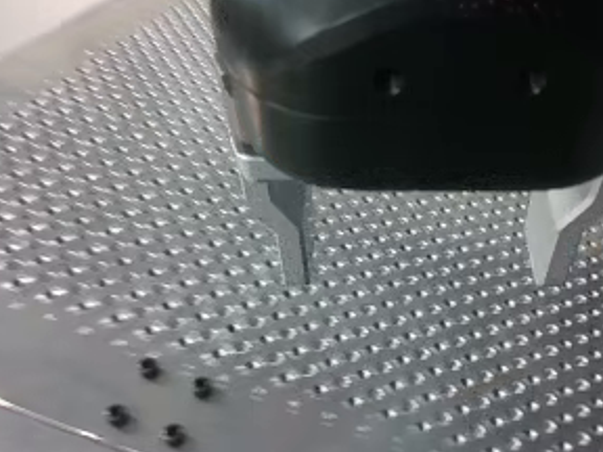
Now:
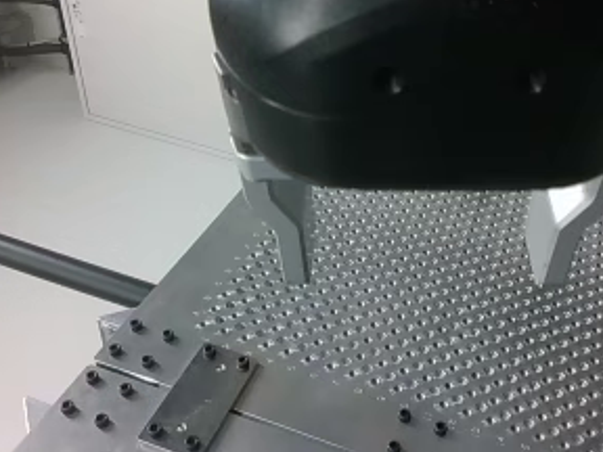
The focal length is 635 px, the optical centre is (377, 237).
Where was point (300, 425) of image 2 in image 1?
out of view
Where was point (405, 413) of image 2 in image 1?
[149, 363]
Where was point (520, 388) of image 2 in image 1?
[338, 334]
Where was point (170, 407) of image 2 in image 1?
out of view
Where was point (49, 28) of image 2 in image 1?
out of view
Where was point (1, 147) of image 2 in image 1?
out of view
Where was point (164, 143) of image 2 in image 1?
hidden
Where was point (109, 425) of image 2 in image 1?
out of view
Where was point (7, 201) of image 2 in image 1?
out of view
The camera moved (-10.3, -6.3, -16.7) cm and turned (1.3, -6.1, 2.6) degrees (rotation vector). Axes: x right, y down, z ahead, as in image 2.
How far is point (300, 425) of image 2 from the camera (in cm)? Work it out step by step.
Same point in image 1: out of view, so can't triangulate
Estimated depth: about 49.6 cm
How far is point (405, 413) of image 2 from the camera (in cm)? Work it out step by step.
Same point in image 1: (149, 363)
Lens distortion: small
Without the rotation = (149, 363) rotated by (-1.3, 6.1, -2.6) degrees = (228, 382)
Disparity in x = 228 - 405 = -177 px
Pixels from centre = 228 - 377 = -149 px
Depth = (focal length * move right - pixels from centre * move ahead) / disparity = (635 * (-10.3) - (-149) * (-16.7)) / (-177) = (-6540.5 - 2488.3) / (-177) = -9028.8 / (-177) = 51.0 cm
